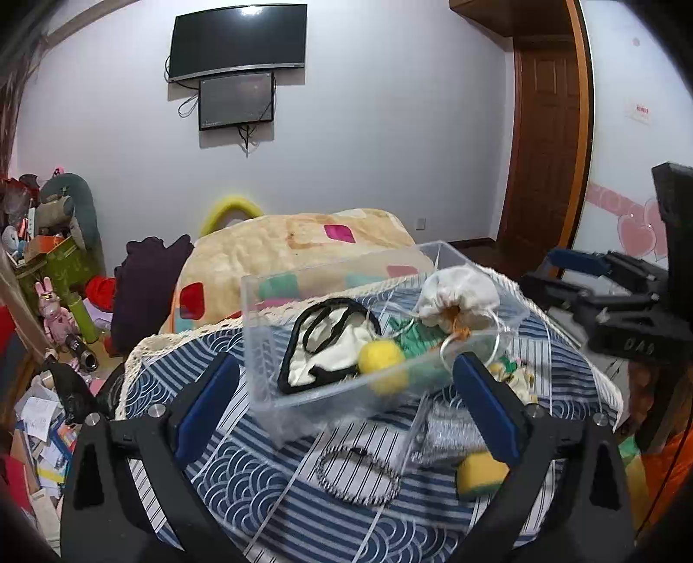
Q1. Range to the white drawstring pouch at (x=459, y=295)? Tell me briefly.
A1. The camera is 22.3 cm from the white drawstring pouch at (x=459, y=295).

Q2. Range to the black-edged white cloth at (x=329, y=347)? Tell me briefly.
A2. The camera is 25.1 cm from the black-edged white cloth at (x=329, y=347).

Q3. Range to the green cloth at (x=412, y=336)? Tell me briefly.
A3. The camera is 25.9 cm from the green cloth at (x=412, y=336).

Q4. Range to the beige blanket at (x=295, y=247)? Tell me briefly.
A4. The camera is 68.8 cm from the beige blanket at (x=295, y=247).

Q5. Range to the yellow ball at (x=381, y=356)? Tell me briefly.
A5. The camera is 20.4 cm from the yellow ball at (x=381, y=356).

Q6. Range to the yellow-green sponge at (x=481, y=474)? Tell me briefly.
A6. The camera is 12.7 cm from the yellow-green sponge at (x=481, y=474).

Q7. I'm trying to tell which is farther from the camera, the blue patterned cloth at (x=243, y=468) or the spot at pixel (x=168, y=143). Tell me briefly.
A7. The farther one is the spot at pixel (x=168, y=143).

